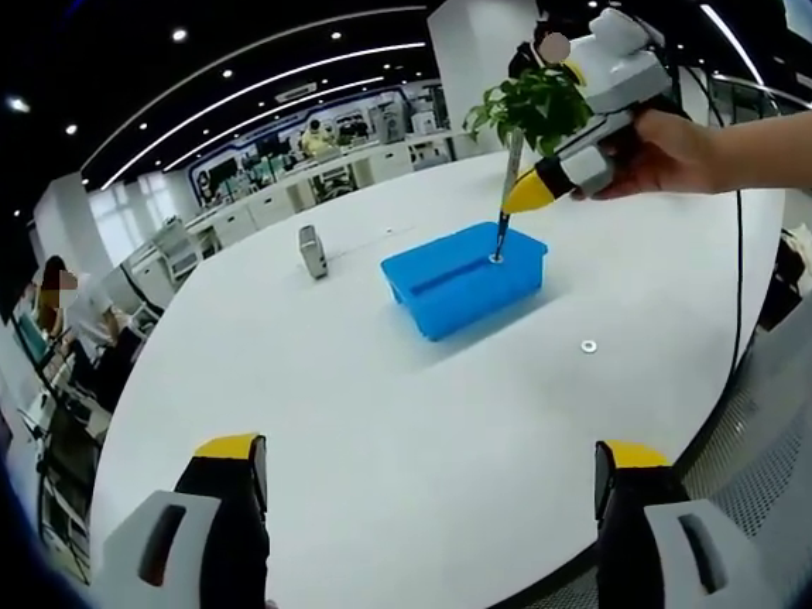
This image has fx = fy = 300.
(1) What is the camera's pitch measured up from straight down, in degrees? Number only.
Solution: 56
